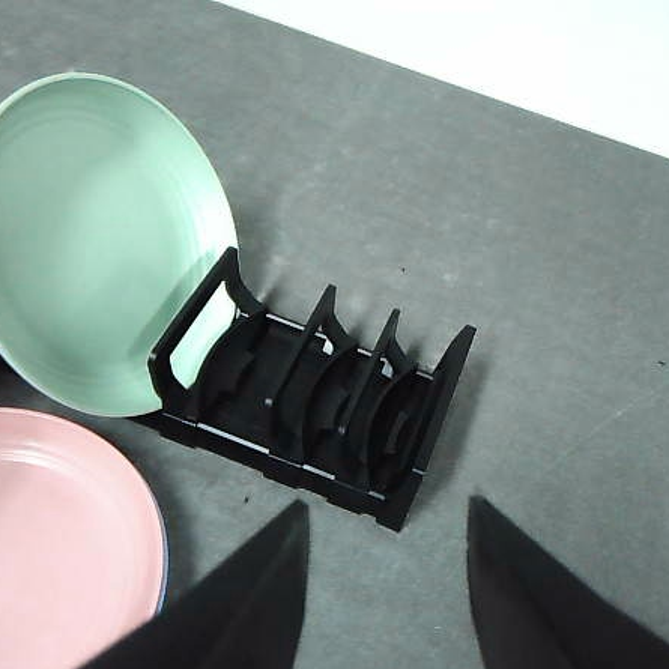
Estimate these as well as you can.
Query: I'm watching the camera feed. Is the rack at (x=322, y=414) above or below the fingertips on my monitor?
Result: Above
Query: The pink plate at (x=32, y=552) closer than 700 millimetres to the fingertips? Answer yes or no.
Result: Yes
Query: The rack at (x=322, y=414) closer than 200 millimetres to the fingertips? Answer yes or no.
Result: No
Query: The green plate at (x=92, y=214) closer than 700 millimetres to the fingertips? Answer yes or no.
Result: Yes
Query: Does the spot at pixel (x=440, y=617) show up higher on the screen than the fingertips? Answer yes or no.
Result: No
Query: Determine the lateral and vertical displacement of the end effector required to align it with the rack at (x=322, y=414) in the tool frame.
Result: 44 millimetres to the left, 130 millimetres down
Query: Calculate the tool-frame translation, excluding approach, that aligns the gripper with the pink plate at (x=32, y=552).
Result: 201 millimetres to the left, 171 millimetres down
